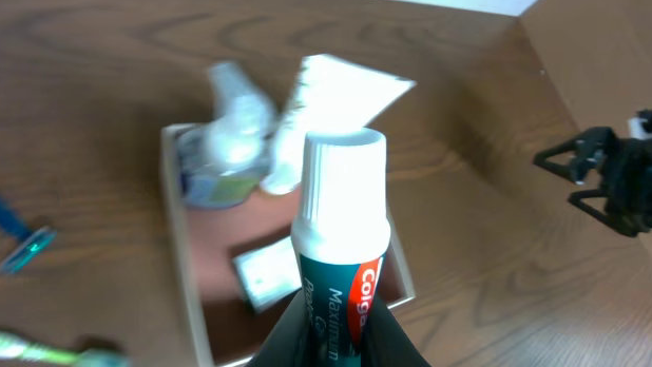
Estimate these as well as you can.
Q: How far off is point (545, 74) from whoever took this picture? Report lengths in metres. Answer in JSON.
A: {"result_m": 0.826}
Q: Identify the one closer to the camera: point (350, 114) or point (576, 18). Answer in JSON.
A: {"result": "point (350, 114)"}
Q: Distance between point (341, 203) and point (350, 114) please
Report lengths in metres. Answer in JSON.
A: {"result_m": 0.199}
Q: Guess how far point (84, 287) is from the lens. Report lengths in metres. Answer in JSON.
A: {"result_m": 0.290}
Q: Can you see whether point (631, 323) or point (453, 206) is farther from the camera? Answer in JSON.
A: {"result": "point (631, 323)"}
